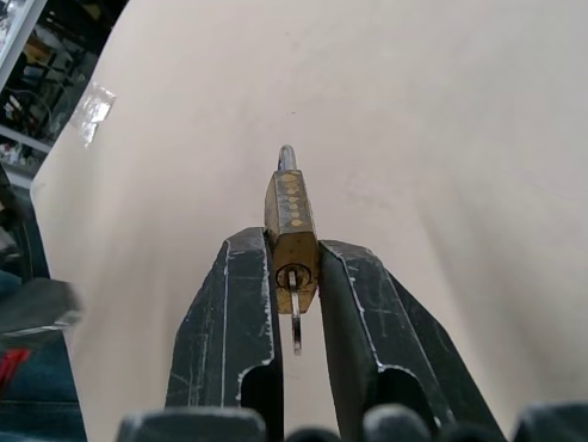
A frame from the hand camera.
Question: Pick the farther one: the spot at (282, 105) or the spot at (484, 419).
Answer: spot at (282, 105)

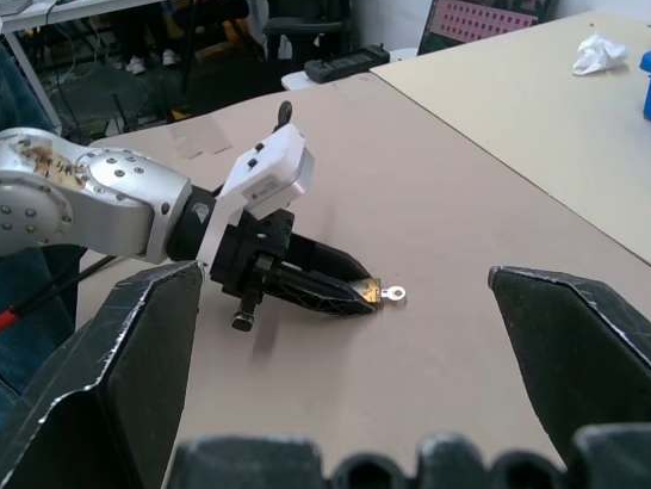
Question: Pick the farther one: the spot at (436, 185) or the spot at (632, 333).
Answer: spot at (436, 185)

